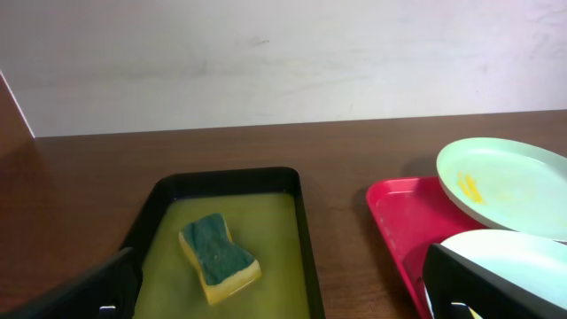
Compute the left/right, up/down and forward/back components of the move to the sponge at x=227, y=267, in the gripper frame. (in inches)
Measured from the fingertips in the gripper frame, the sponge at x=227, y=267 lies 2.0 inches to the left, 5.2 inches down and 4.9 inches forward.
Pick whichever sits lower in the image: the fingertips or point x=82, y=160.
The fingertips are lower in the image.
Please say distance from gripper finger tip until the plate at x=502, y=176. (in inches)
About 16.5 inches from the plate at x=502, y=176.
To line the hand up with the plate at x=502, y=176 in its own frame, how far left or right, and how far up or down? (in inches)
To line the gripper up with the plate at x=502, y=176 in its own frame, it should move 11.8 inches to the right and 4.7 inches down.
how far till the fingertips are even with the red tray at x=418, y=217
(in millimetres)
I'd say 213 millimetres.
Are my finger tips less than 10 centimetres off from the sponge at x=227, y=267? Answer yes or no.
No.
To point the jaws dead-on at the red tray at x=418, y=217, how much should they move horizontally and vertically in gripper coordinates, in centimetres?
Go 16.5 centimetres to the right and 14.4 centimetres down.
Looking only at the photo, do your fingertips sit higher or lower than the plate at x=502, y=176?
The fingertips are lower in the photo.
